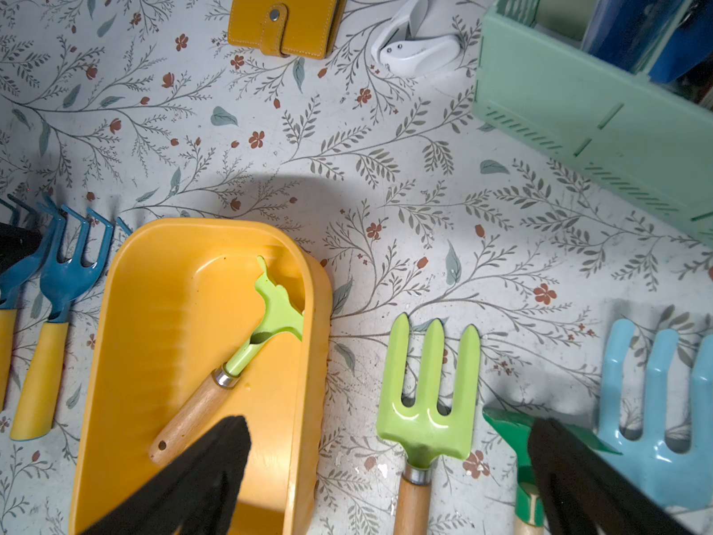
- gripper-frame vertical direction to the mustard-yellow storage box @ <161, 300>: Down
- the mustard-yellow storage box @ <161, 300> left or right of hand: Left
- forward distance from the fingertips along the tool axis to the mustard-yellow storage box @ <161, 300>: 0.151 meters
